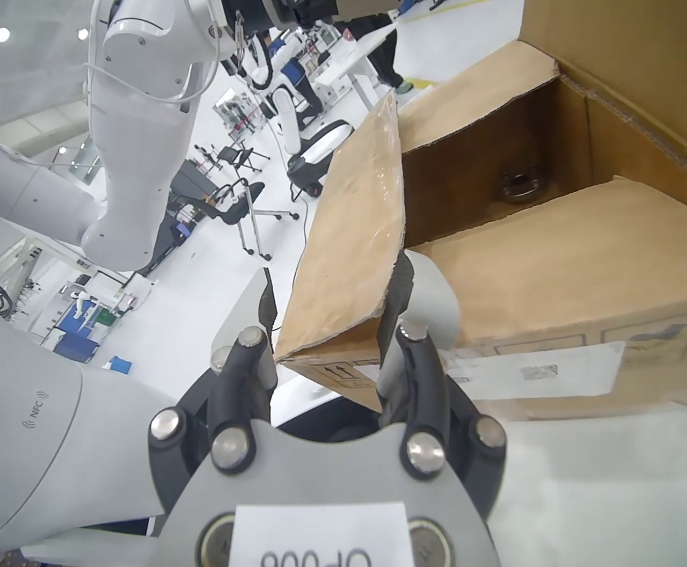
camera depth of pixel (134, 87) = 250 mm
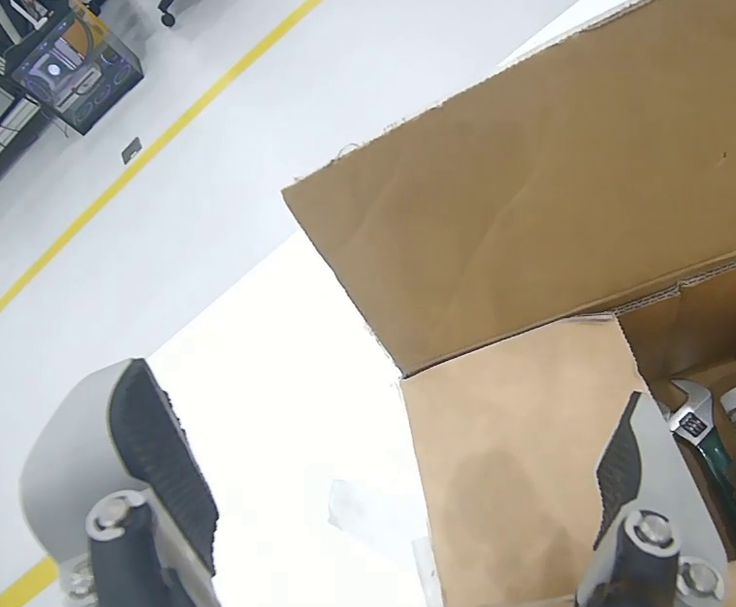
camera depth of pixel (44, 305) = 2123 mm
